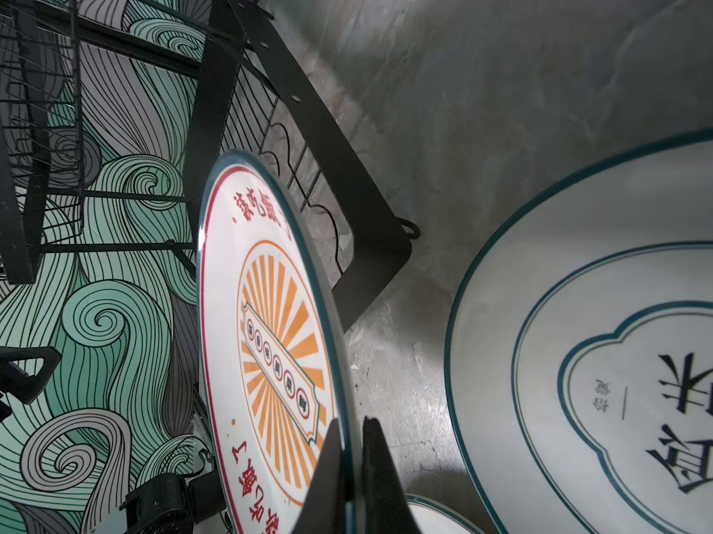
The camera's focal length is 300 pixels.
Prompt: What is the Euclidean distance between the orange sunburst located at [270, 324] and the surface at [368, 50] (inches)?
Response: 9.5 in

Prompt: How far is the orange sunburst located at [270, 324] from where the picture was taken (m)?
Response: 0.161 m

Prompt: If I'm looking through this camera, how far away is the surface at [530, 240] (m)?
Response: 0.172 m

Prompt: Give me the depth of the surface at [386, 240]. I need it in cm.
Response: 19.8 cm

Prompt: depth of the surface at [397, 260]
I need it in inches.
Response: 8.0 in

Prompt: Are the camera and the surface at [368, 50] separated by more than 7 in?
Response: yes

